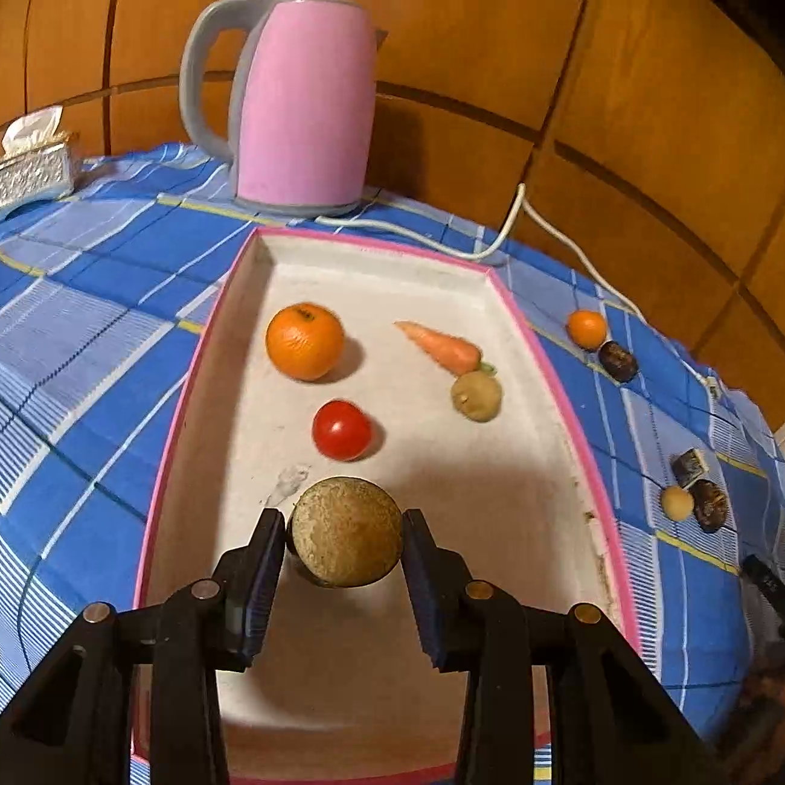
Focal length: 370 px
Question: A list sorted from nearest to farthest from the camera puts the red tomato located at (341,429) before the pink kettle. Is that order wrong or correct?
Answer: correct

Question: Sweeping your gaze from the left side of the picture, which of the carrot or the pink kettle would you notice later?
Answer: the carrot

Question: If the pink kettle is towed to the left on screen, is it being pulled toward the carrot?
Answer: no

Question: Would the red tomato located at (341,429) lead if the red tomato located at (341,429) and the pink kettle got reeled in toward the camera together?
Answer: yes

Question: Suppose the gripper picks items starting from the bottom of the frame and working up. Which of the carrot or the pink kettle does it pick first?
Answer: the carrot

